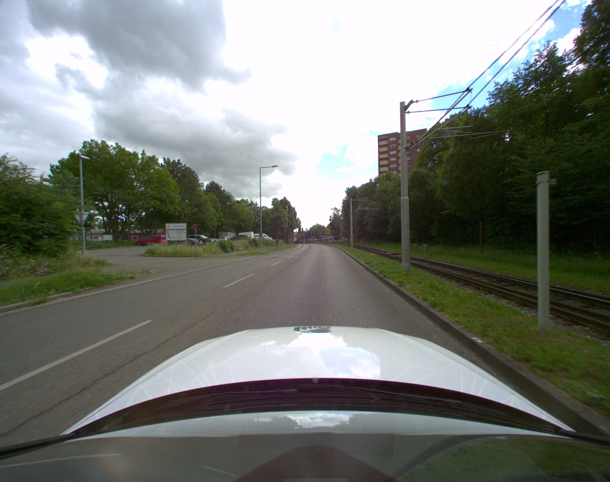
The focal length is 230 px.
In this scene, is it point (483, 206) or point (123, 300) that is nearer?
point (123, 300)

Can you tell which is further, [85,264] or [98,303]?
[85,264]

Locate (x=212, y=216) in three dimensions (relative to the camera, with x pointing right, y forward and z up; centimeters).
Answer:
(-2198, 5162, 524)

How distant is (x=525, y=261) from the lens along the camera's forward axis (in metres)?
11.8

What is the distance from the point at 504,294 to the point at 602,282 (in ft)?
12.4

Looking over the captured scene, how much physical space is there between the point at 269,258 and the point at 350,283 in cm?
1279

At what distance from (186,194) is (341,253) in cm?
3381

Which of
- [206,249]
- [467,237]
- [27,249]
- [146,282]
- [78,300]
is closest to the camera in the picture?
[78,300]

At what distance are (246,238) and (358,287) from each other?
30758 mm

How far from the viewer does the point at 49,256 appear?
35.1ft

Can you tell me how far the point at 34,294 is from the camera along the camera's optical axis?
6.00 metres

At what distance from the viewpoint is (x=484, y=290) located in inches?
277

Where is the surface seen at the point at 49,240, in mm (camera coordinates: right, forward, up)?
(-12327, 10823, -36)

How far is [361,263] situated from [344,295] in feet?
23.1

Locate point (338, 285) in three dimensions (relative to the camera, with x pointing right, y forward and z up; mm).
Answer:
(966, 7571, -1503)

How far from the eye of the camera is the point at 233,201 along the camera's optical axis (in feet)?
242

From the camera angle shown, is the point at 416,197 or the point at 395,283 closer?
the point at 395,283

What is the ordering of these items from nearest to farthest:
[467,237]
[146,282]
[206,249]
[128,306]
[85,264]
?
[128,306] < [146,282] < [85,264] < [206,249] < [467,237]

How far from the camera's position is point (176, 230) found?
22038mm

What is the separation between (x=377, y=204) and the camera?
4904 centimetres

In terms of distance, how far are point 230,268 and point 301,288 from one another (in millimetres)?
7200

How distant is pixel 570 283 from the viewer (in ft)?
24.0

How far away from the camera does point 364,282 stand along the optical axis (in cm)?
808
